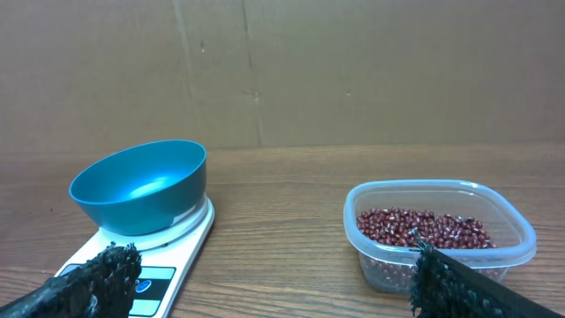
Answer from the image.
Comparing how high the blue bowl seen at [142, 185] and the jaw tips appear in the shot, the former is higher.
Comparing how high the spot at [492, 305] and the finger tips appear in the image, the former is lower.
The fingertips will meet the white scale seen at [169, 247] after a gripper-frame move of 13.4 cm left, 16.9 cm down and 19.4 cm forward.
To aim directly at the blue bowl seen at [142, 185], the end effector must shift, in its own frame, down.
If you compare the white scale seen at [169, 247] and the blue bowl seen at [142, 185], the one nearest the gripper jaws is the white scale.
